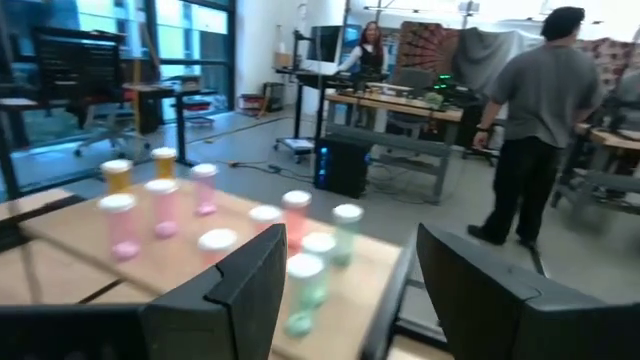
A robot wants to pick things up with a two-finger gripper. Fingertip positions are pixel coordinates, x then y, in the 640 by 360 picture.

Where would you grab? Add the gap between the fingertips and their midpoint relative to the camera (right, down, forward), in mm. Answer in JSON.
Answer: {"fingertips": [[276, 293], [333, 298]], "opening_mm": 45, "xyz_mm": [-17, 91, 253]}

